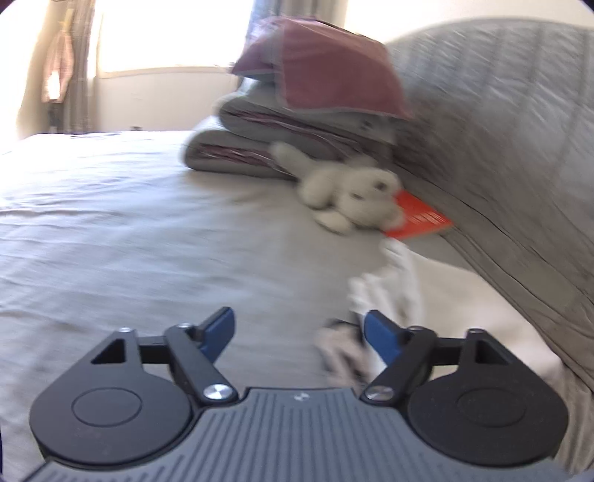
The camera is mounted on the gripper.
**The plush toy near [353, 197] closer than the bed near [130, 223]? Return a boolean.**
False

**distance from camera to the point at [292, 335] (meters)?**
Around 0.281 m

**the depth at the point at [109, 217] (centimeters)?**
Around 44.0 cm

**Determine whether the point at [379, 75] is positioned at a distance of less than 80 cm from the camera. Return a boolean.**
True

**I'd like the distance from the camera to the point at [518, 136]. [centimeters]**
Around 42.0 cm

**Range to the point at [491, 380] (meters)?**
Around 0.052 m

